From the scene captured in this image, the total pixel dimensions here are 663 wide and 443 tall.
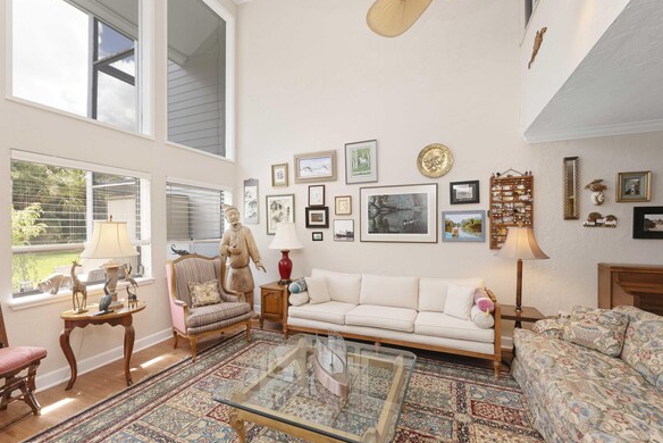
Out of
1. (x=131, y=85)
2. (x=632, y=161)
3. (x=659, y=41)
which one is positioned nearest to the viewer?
(x=659, y=41)

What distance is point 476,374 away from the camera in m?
2.75

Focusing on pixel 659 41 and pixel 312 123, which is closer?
pixel 659 41

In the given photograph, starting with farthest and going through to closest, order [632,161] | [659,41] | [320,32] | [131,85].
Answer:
[320,32] → [131,85] → [632,161] → [659,41]

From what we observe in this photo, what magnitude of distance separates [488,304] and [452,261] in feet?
3.04

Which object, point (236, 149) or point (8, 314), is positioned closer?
point (8, 314)

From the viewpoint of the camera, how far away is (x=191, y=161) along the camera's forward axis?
4059mm

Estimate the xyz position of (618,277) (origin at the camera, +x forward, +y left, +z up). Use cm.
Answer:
(274, -274, -54)

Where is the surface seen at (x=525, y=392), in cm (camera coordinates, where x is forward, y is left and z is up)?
(236, -161, -142)

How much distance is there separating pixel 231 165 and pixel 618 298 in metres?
5.16

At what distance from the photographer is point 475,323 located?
2.79 m

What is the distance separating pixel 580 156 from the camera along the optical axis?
3099 mm

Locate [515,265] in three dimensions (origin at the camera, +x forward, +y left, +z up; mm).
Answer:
(3340, -2152, -515)

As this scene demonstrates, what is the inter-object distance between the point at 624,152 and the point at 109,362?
5.77 metres

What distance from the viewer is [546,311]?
3218mm

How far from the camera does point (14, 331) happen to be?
2376mm

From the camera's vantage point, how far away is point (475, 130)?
138 inches

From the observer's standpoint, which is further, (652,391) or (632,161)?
(632,161)

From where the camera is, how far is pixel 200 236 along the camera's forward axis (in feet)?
14.5

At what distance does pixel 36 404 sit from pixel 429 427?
2.96 meters

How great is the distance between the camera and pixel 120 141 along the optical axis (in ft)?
10.4

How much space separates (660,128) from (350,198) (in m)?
3.24

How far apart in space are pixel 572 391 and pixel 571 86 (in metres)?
2.04
